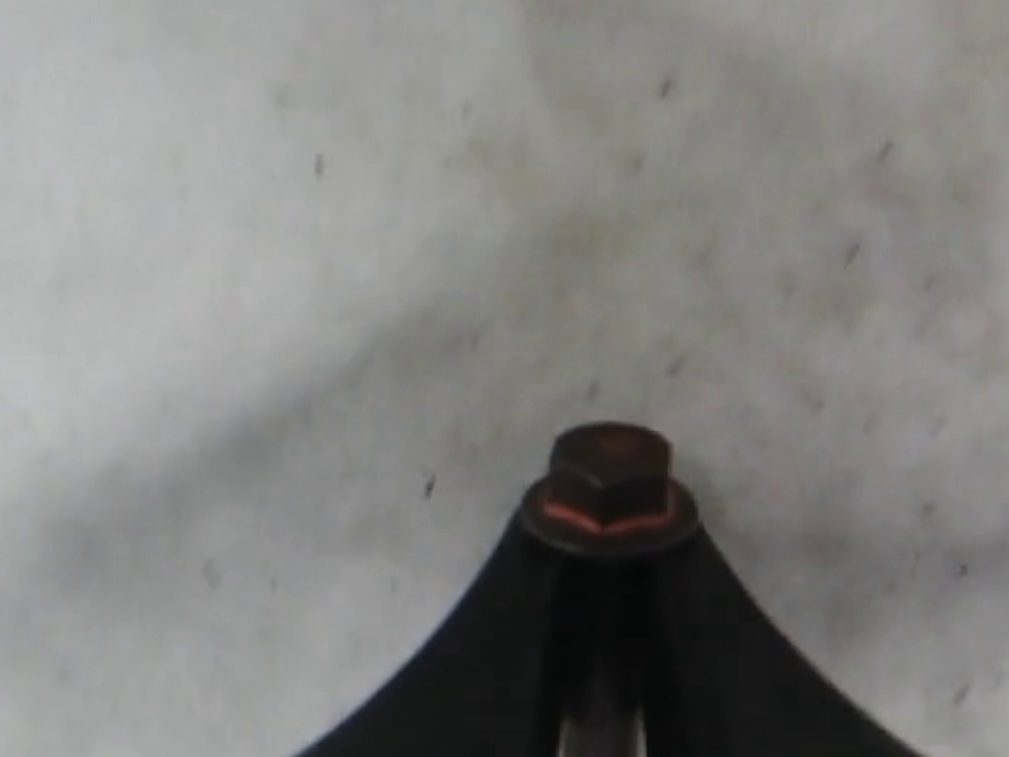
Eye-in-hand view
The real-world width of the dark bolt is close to 0.5 inches.
